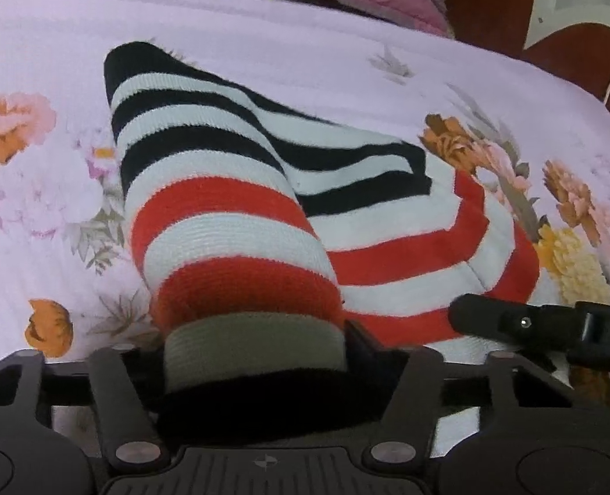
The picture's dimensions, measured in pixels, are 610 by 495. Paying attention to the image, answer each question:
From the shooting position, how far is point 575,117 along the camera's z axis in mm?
577

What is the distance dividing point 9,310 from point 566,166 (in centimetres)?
55.9

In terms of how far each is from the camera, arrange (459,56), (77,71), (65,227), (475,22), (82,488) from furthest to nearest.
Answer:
(475,22), (459,56), (77,71), (65,227), (82,488)

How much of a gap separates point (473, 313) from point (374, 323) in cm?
4.6

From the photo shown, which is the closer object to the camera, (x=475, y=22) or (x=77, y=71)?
(x=77, y=71)

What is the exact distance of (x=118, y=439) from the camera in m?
0.063

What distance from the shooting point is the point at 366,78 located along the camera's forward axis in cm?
39.4

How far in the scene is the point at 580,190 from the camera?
0.445 metres

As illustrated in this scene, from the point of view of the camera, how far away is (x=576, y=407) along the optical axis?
6.9cm

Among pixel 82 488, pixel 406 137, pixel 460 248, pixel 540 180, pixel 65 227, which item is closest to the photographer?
pixel 82 488

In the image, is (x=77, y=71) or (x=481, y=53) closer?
(x=77, y=71)

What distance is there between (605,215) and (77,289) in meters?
0.543

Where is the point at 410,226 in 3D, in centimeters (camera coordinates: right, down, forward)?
(5.5, -1.0, 22.2)

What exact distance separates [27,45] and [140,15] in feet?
0.356

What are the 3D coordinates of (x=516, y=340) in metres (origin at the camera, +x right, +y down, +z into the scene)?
(0.097, 0.043, 0.179)

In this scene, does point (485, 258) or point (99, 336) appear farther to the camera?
point (485, 258)

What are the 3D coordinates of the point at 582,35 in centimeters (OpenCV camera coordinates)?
(70.2, -50.0, 81.6)

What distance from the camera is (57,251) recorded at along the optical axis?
184 millimetres

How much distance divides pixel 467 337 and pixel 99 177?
0.677 ft

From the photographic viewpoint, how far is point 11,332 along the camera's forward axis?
0.504ft

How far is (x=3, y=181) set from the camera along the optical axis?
18.9 cm

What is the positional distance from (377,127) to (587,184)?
32.0 cm

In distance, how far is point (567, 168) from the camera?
0.460m
